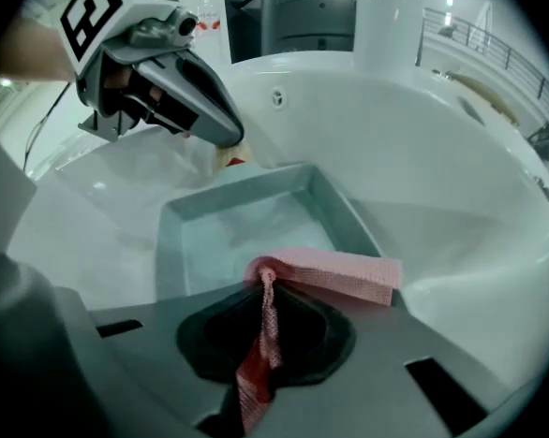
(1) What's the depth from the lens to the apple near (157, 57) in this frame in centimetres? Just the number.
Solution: apple not found
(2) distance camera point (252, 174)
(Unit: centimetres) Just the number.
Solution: 12.8
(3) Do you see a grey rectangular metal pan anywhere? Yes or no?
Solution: yes
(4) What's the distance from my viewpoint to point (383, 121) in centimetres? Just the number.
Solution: 7.3
